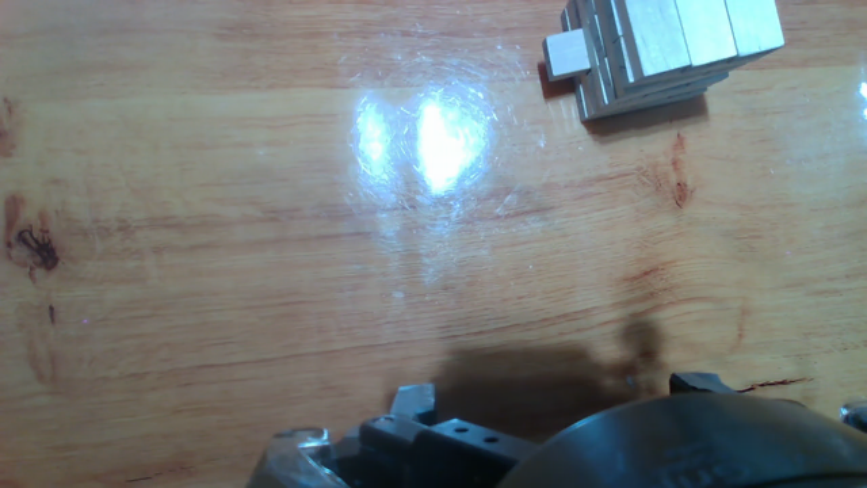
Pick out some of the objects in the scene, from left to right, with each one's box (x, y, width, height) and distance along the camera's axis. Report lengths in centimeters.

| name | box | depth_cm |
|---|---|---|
| silver rectangular block | [543, 30, 48, 51] | 37.5 |
| silver rectangular block | [578, 73, 25, 45] | 38.7 |
| silver rectangular block | [597, 57, 21, 42] | 35.4 |
| silver rectangular block | [616, 0, 75, 81] | 30.4 |

